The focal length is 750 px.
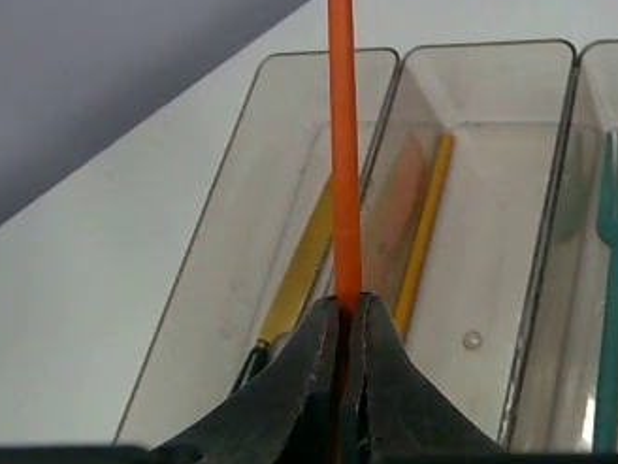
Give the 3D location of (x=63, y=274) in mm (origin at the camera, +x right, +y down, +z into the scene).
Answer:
(-146, 25, 460)

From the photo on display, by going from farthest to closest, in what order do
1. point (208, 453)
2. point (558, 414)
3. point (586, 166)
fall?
point (586, 166), point (558, 414), point (208, 453)

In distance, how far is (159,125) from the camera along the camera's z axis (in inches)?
19.08

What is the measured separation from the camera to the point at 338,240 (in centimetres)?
14.5

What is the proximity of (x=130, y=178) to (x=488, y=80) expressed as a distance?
0.24m

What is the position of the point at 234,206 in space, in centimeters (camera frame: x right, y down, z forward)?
(-3.5, -1.2, 35.9)

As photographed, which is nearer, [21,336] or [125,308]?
[125,308]

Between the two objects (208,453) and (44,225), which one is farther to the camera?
(44,225)

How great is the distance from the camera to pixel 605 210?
1.010 ft

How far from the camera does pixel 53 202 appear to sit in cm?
49.7

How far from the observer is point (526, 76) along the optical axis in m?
0.32

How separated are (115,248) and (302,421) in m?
0.38

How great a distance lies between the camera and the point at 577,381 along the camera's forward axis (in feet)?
0.94

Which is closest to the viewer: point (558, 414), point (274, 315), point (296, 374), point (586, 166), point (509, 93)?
point (296, 374)

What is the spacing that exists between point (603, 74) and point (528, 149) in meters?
0.06

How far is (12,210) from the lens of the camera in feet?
1.79

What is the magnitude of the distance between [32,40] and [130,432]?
26.3cm

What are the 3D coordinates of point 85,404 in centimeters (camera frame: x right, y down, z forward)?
(-11.6, 9.0, 40.4)

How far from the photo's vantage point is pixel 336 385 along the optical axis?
9.8 centimetres

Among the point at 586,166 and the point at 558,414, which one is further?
the point at 586,166

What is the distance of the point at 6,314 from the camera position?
46.7 centimetres

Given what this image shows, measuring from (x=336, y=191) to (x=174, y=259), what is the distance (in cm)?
29.1

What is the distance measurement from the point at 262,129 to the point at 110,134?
0.19 meters
